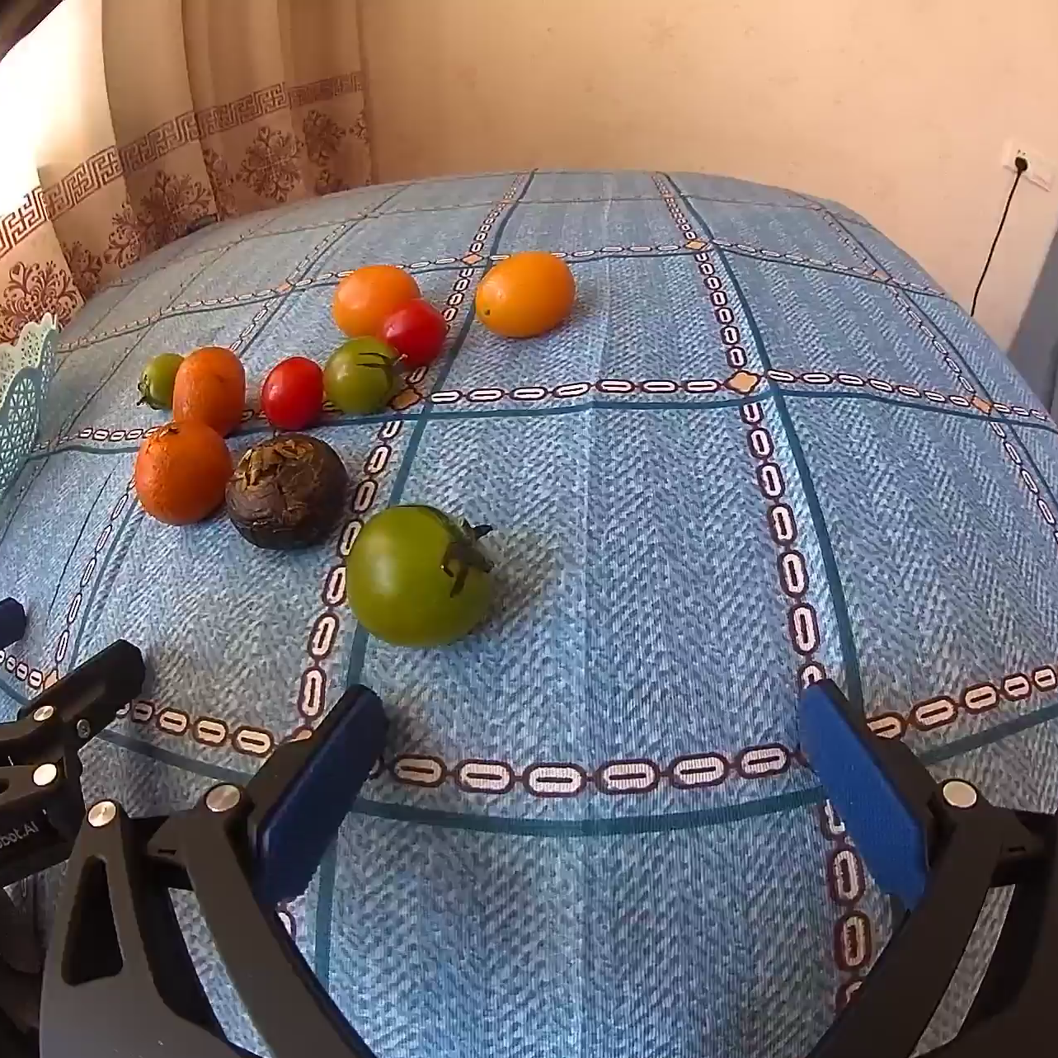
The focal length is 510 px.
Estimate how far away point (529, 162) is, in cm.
85.8
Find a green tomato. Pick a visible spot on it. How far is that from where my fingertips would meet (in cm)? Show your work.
Where the fingertips would meet: pixel (595, 684), depth ≈ 12.9 cm
Green tomato: pixel (419, 571), depth ≈ 10.1 cm
Forward = object depth - fingertip depth = 10.1 - 12.9 = -2.8 cm
Right of the fingertips ≈ -3.6 cm
Down from the fingertips ≈ -3.1 cm
Distance = √(forward² + right² + down²) = √((-2.8)² + (-3.6)² + (-3.1)²) = 5.5 cm
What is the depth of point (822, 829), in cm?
9.1
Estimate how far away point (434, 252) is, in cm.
26.1
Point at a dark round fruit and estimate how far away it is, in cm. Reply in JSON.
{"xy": [286, 489], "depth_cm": 12.7}
